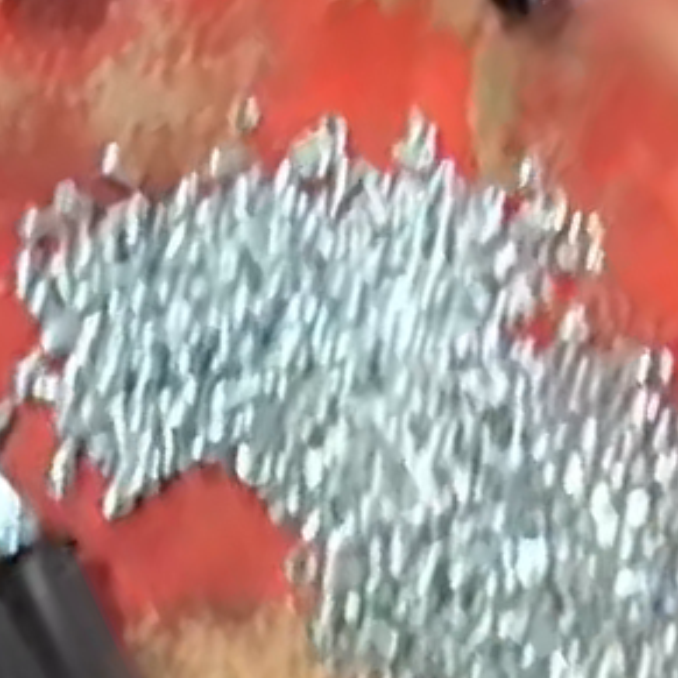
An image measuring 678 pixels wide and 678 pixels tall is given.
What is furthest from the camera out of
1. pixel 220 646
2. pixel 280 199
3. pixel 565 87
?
pixel 565 87

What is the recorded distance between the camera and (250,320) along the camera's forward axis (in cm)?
37.6

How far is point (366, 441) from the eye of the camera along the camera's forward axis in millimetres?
368

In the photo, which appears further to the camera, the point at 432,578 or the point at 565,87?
the point at 565,87

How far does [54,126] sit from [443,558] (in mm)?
151

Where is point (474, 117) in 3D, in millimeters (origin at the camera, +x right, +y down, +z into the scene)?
(37, -61, 432)

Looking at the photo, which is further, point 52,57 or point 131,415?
point 52,57

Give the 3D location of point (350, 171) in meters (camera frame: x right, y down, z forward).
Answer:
(0.003, -0.044, 0.410)

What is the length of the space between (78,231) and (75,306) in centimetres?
2.2

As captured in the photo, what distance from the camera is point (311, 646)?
14.26 inches

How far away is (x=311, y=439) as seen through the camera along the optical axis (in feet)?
1.21

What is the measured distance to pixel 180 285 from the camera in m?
0.38

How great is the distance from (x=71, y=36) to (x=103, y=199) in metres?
0.06

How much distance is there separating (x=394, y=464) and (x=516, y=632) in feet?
0.15

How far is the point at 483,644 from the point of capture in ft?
1.18

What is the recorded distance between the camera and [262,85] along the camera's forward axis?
16.76 inches

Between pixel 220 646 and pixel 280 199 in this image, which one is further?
pixel 280 199

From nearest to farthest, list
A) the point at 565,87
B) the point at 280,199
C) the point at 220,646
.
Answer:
the point at 220,646 → the point at 280,199 → the point at 565,87

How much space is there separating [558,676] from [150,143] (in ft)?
0.55

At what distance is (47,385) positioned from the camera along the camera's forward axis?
37.0cm

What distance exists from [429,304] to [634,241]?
71mm

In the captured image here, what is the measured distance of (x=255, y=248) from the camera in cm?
38.8

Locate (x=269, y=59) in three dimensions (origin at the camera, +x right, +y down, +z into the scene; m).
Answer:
(-0.019, -0.079, 0.431)
